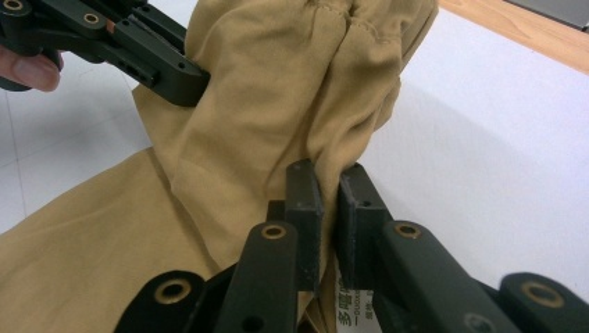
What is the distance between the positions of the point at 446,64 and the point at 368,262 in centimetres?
23.7

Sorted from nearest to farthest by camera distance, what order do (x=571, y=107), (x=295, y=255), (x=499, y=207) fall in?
1. (x=295, y=255)
2. (x=499, y=207)
3. (x=571, y=107)

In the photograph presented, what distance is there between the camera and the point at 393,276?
0.202 feet

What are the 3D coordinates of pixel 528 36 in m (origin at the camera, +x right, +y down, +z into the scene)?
(0.238, -0.131, 0.303)

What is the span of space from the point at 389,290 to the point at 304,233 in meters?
0.023

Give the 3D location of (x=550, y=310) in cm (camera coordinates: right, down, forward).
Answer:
(4.3, 2.4, 5.0)

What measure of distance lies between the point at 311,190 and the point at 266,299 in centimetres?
3.6

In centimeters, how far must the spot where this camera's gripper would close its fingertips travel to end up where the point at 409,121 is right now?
13.7

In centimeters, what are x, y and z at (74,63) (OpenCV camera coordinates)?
(-21.1, -9.9, 28.8)

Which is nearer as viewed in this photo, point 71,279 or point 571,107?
point 71,279

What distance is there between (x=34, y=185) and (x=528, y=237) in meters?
0.312

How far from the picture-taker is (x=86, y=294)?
0.465 ft

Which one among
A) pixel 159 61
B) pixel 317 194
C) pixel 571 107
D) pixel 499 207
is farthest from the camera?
pixel 571 107

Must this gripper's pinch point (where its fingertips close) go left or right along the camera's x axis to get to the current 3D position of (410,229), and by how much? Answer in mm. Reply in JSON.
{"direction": "right", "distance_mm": 19}

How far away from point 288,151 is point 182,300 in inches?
2.27

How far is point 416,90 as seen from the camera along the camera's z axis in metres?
0.238

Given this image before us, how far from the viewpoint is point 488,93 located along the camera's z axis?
0.232 m

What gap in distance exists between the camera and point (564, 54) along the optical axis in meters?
0.284

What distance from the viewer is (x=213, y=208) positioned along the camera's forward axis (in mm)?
107

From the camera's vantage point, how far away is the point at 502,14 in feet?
1.079

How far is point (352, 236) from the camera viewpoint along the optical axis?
7.6 cm

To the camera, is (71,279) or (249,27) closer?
(249,27)

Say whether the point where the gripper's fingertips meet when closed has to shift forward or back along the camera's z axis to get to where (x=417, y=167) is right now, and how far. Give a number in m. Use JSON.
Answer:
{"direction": "forward", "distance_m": 0.084}

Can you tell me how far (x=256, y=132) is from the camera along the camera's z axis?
0.097m

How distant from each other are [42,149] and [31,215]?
0.242 feet

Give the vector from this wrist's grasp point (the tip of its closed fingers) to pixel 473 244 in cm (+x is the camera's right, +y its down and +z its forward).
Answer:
(8.9, 3.7, 5.2)

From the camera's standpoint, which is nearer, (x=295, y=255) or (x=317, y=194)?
(x=295, y=255)
